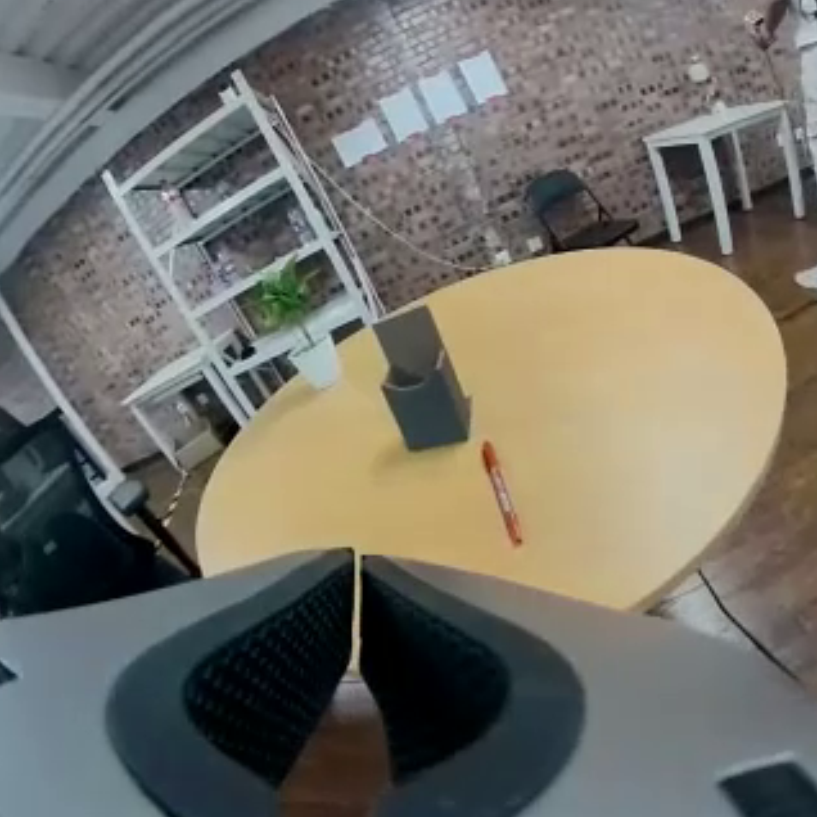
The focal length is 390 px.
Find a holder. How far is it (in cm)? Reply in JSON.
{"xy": [425, 389], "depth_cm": 45.4}
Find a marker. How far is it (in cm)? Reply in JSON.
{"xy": [502, 494], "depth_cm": 35.4}
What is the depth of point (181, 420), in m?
3.118
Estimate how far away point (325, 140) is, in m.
2.224
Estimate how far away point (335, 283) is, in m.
2.594
